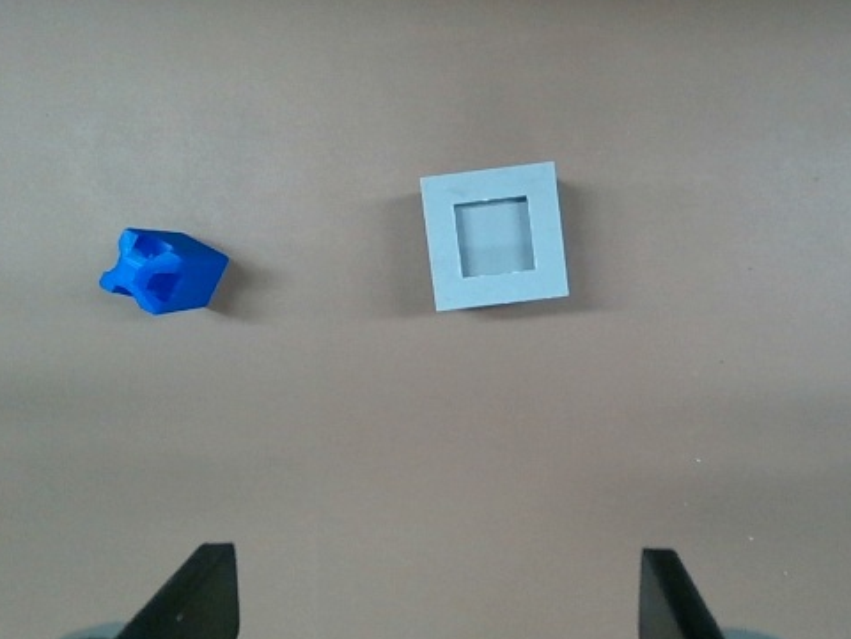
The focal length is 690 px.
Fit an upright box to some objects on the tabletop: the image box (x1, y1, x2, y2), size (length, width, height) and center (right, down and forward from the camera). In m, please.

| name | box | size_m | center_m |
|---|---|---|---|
| blue plastic block | [99, 227, 229, 314] | [0.052, 0.051, 0.096] | [-0.180, -0.037, 0.511] |

